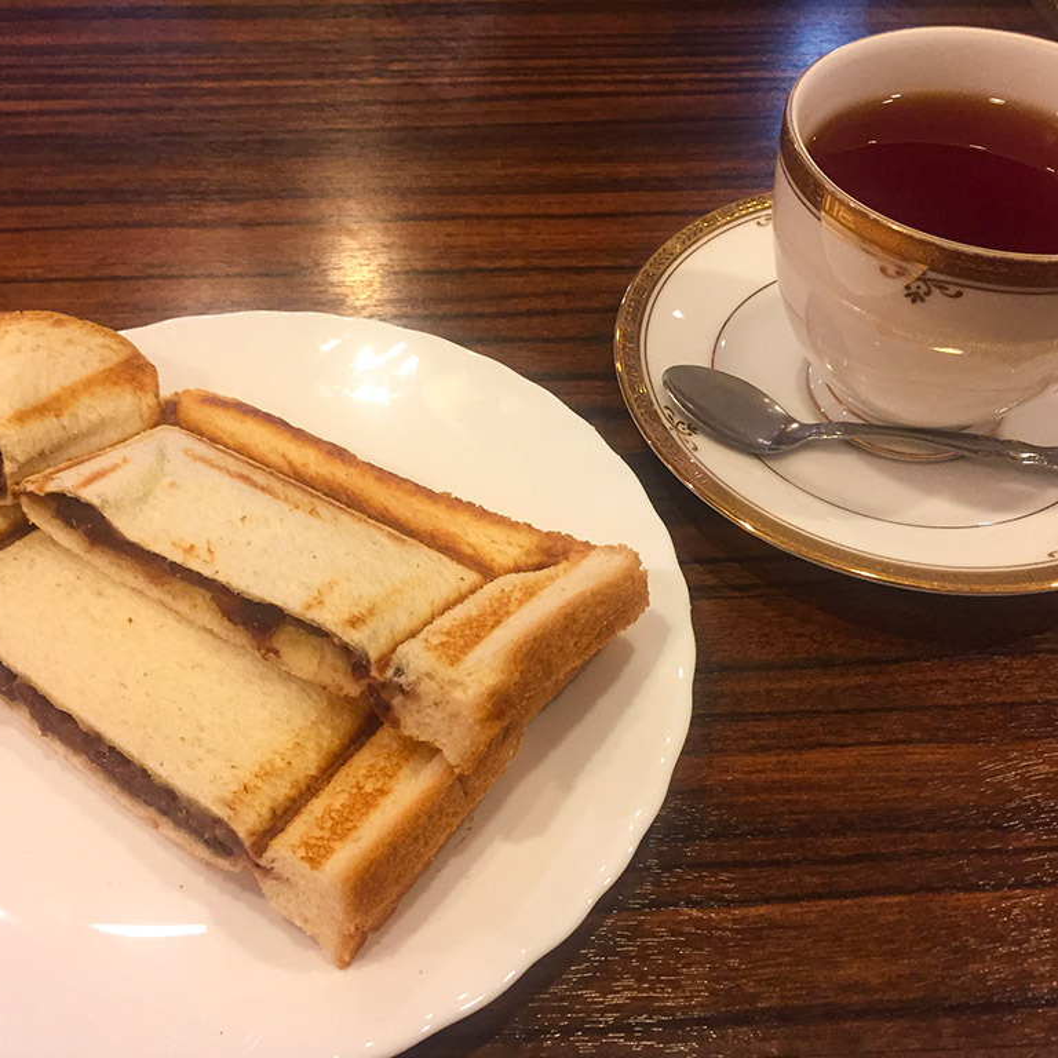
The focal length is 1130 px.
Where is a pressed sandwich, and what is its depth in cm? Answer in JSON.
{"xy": [343, 571], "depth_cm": 24.4}
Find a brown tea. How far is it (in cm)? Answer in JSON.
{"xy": [985, 172], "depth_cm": 26.2}
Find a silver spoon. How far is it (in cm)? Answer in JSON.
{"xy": [787, 431], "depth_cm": 27.3}
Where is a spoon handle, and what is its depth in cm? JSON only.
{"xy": [999, 448], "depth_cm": 26.8}
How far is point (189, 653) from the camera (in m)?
0.246
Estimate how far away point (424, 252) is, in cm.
34.6
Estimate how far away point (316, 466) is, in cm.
27.6
